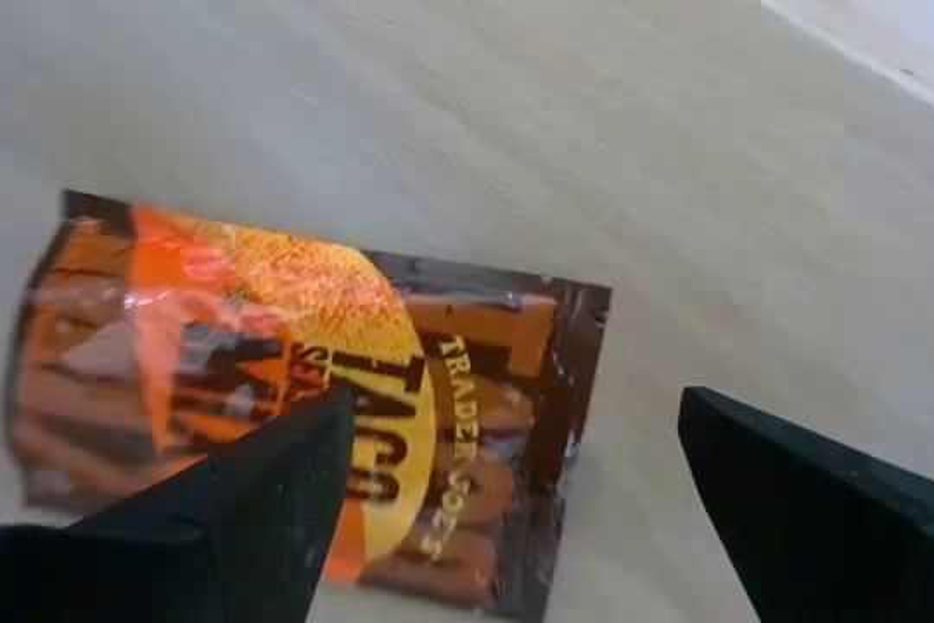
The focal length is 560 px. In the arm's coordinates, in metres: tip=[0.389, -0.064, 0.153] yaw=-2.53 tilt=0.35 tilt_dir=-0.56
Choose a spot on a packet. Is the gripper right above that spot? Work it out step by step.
Packet: at (198, 319)
Going straight down, the gripper lands at: (524, 394)
Gap right in the picture ≈ -0.069 m
Gap up in the picture ≈ 0.017 m
Picture right, in the arm's axes = (cos(yaw), sin(yaw)) = (cos(-2.53), sin(-2.53)) = (-0.819, -0.574)
Picture up, in the arm's axes = (-sin(yaw), cos(yaw)) = (0.574, -0.819)
Move = gap right × picture right + gap up × picture up = -0.069 × (-0.819, -0.574) + 0.017 × (0.574, -0.819) = (0.066, 0.026) m
Goal = tip + move = (0.389, -0.064) + (0.066, 0.026) = (0.455, -0.038) m
Distance to move = √(0.066² + 0.026²) = 0.071 m
Lined up (within 0.02 m)? 0.071 ≥ 0.02, so no
